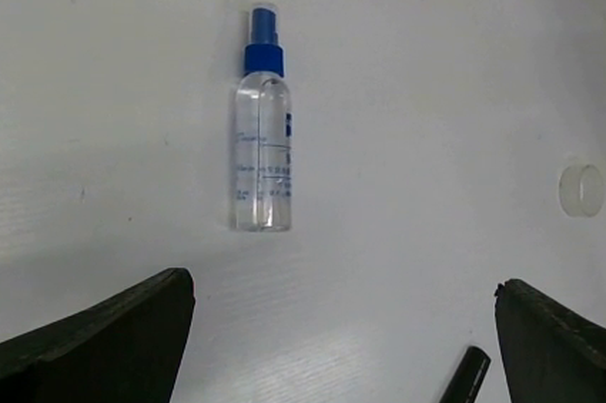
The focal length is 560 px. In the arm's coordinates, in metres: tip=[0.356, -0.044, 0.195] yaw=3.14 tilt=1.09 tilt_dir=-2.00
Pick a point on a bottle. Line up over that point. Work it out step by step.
Bottle: pixel (263, 155)
Going straight down, the gripper lands at: (137, 271)
Offset right in the image ≈ 0.059 m
Offset up in the image ≈ 0.064 m
Image right, in the arm's axes = (cos(yaw), sin(yaw)) = (cos(3.14), sin(3.14)) = (-1.000, 0.002)
Image up, in the arm's axes = (-sin(yaw), cos(yaw)) = (-0.002, -1.000)
Move = offset right × image right + offset up × image up = 0.059 × (-1.000, 0.002) + 0.064 × (-0.002, -1.000) = (-0.059, -0.064) m
Target = tip + move = (0.356, -0.044) + (-0.059, -0.064) = (0.297, -0.108) m
Length of the move = √((-0.059)² + (-0.064)²) = 0.087 m
Lined up before the move (within 0.02 m)? 0.087 ≥ 0.02, so no
